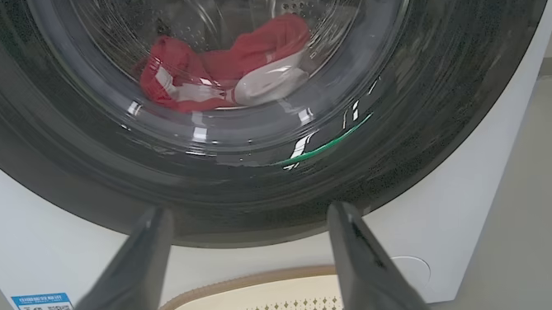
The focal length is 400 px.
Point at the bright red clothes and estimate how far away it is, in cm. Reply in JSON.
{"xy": [264, 44], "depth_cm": 43.1}
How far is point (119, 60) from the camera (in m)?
0.403
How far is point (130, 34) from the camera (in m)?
0.405
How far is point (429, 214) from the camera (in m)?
0.455
